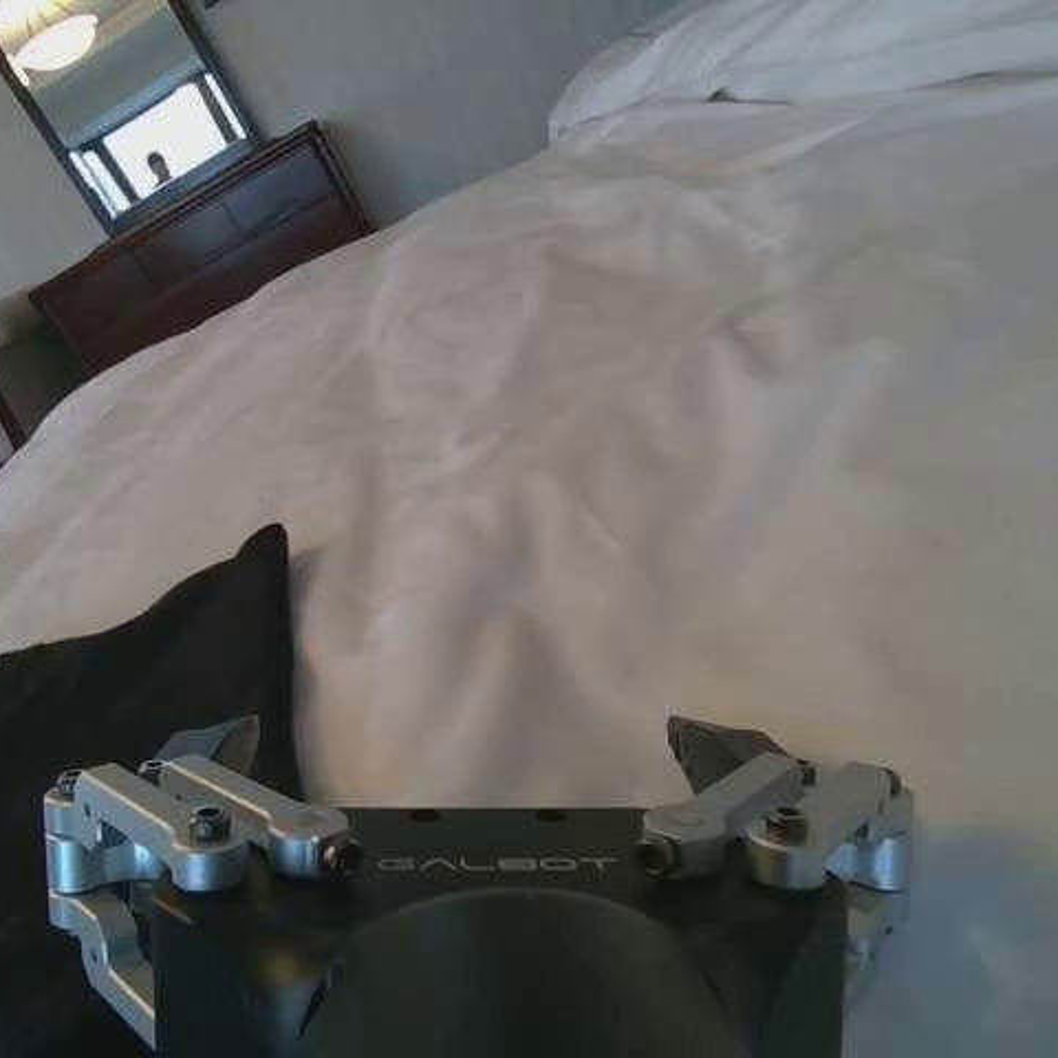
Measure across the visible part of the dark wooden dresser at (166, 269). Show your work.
True span ≈ 114.5 cm
Edge pixels: (56, 329), (343, 175)
Span in pixels = sqrt((343 - 56)^2 + (329 - 175)^2) = 326 px
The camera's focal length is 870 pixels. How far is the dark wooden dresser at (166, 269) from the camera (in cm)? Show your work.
Depth = focal length * true span / span in pixels = 870 * 114.5 / 326 = 305.6 cm
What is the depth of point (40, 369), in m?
3.097
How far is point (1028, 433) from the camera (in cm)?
21.9
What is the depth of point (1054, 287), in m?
0.263
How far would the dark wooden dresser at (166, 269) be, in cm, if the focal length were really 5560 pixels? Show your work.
Depth = focal length * true span / span in pixels = 5560 * 114.5 / 326 = 1952.8 cm
